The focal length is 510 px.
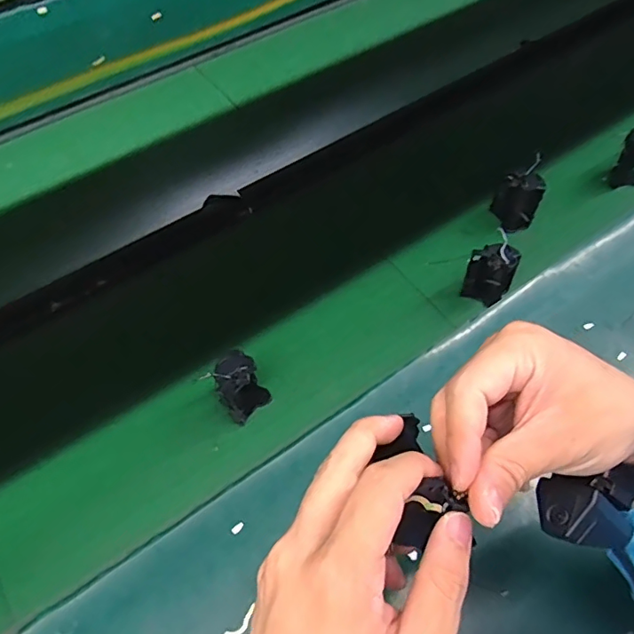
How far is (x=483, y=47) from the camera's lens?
104.4 centimetres

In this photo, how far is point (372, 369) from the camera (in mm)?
546

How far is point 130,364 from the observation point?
64.6 centimetres

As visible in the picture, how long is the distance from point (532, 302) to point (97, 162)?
24.40 inches

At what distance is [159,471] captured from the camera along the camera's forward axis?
1.645ft

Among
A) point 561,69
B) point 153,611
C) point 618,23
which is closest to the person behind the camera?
point 153,611

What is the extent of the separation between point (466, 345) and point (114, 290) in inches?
16.77

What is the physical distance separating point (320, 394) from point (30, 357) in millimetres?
332

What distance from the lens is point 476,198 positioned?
91.0 centimetres

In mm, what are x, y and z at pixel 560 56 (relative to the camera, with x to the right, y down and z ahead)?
(534, -567, 1135)

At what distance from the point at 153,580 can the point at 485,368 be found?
36.2 centimetres

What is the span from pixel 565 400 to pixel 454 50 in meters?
1.00

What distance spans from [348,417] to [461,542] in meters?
0.29

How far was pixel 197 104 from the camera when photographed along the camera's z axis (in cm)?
82.4

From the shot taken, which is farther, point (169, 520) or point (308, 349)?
point (308, 349)

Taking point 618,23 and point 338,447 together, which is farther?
point 618,23

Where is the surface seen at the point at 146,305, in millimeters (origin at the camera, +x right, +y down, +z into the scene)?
(-214, -13, 671)

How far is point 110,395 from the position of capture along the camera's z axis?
0.62m

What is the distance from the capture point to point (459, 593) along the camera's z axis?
20.2 centimetres

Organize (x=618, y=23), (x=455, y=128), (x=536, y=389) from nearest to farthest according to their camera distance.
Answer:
(x=536, y=389) < (x=455, y=128) < (x=618, y=23)

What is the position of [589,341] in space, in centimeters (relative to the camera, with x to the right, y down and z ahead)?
(29.9, 2.7, 54.6)

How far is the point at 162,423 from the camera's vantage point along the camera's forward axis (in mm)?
534

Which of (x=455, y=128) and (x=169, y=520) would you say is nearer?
(x=169, y=520)
